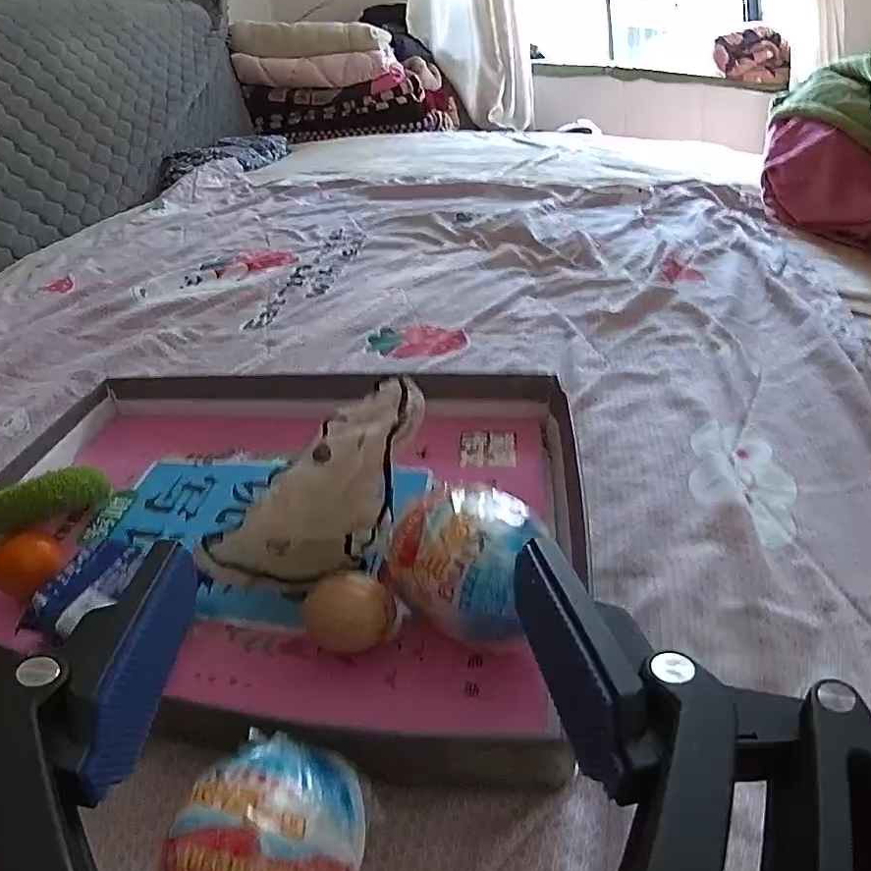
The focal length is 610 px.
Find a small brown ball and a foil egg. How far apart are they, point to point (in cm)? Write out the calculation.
Small brown ball: pixel (348, 610), depth ≈ 20.5 cm
Foil egg: pixel (463, 560), depth ≈ 19.0 cm
Offset in the image plane ≈ 4.4 cm
Depth offset = 20.5 − 19.0 = 1.5 cm
Total distance = √(offset in the image plane² + depth offset²) = √(4.4² + 1.5²) = 4.6 cm
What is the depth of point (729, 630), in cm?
19.6
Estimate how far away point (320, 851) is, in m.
0.116
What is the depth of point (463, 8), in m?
2.190
